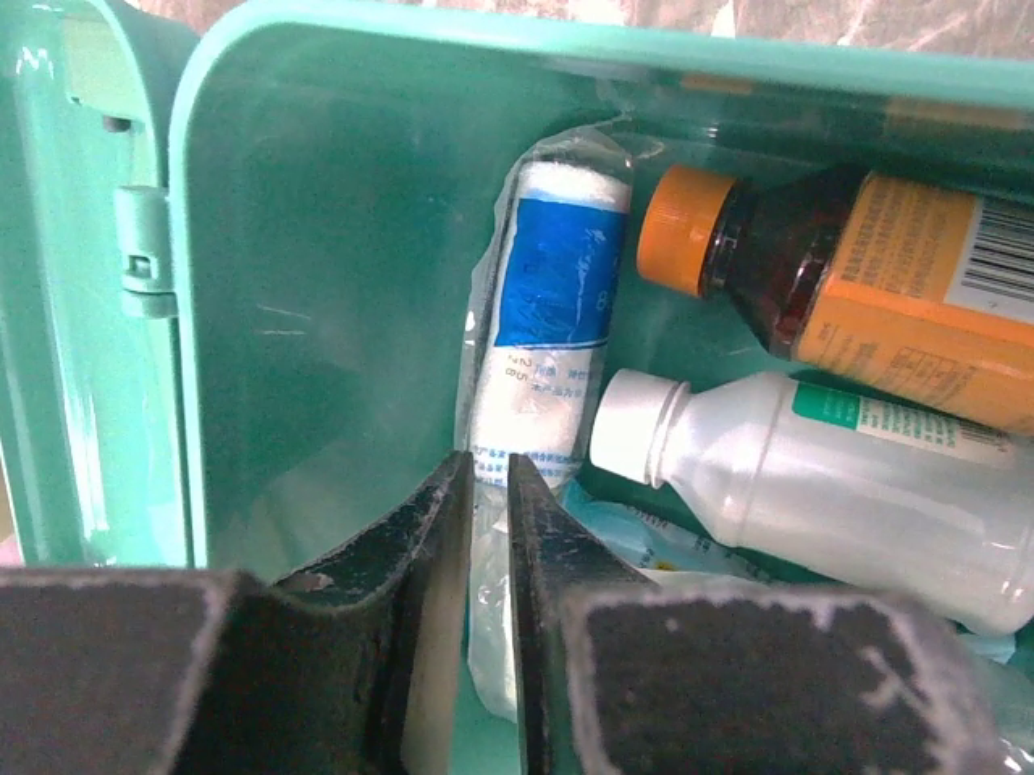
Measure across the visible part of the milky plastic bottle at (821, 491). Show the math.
Real span ≈ 4.0 cm
Endpoints: (801, 564), (849, 395)
Span in the image = sqrt((849 - 801)^2 + (564 - 395)^2) = 176 px
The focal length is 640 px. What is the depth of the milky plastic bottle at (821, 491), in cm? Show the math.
Distance = focal length * real span / span in the image = 640 * 4.0 / 176 = 14.5 cm
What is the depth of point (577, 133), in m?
0.147
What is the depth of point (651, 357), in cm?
19.0
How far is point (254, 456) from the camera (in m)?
0.116
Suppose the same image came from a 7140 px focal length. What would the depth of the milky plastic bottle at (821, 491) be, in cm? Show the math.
Distance = focal length * real span / span in the image = 7140 * 4.0 / 176 = 162.3 cm
